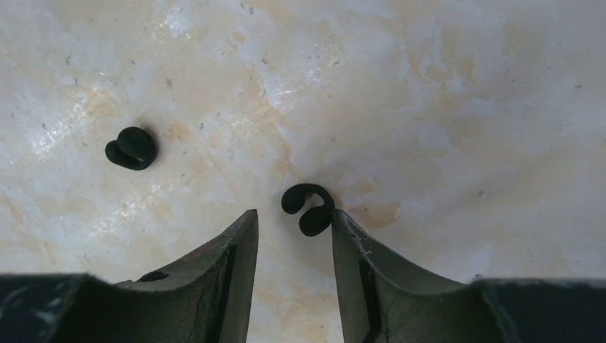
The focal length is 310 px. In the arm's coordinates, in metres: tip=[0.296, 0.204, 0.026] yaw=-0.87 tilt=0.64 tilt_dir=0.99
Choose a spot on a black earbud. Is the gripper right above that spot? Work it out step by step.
Black earbud: at (314, 221)
Going straight down, the gripper lands at: (299, 208)
Error right in the image ≈ 0.009 m
Error up in the image ≈ -0.005 m
Image right, in the arm's axes = (cos(yaw), sin(yaw)) = (cos(-0.87), sin(-0.87)) = (0.645, -0.764)
Image up, in the arm's axes = (-sin(yaw), cos(yaw)) = (0.764, 0.645)
Move = error right × image right + error up × image up = 0.009 × (0.645, -0.764) + (-0.005) × (0.764, 0.645) = (0.002, -0.010) m
New position = tip + move = (0.296, 0.204) + (0.002, -0.010) = (0.298, 0.194) m
Length of the move = √(0.002² + (-0.010)²) = 0.010 m
Lined up (within 0.02 m)? 0.010 < 0.02, so yes
